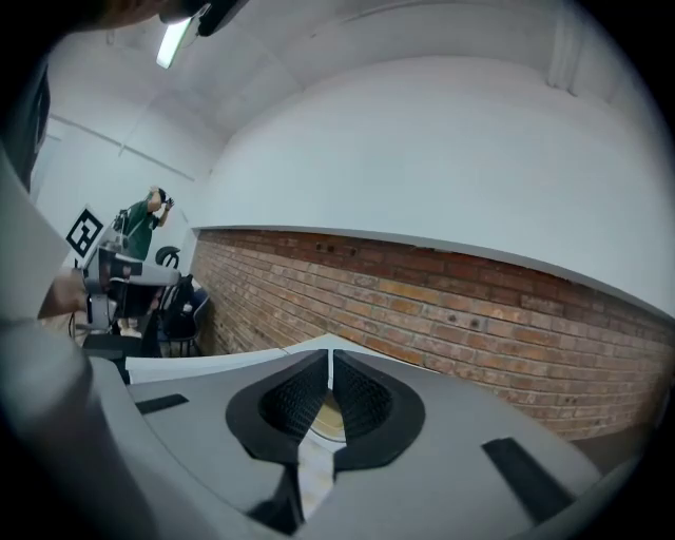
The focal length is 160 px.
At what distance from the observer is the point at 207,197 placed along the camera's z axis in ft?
5.427

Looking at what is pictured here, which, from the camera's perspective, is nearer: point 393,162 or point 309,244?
point 393,162

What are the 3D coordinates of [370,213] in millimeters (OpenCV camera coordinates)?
(135, -211, 565)

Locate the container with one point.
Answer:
(329, 417)

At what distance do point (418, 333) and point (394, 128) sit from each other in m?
0.919

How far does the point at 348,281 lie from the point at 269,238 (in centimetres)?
65.7

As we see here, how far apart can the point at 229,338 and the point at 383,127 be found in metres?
1.717

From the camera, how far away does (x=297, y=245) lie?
2.920 ft

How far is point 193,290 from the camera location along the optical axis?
44.90 inches

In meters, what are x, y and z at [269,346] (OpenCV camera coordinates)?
(-0.385, 0.451, 0.854)

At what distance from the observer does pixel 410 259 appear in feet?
1.950

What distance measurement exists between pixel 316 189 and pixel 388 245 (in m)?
0.430

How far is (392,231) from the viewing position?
51.5 cm

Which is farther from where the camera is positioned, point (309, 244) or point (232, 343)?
point (232, 343)

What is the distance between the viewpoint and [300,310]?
2.613 feet

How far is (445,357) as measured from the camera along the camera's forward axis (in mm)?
467

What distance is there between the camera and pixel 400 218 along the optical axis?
0.510 m

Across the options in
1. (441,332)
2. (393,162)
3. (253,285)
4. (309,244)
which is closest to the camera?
(441,332)
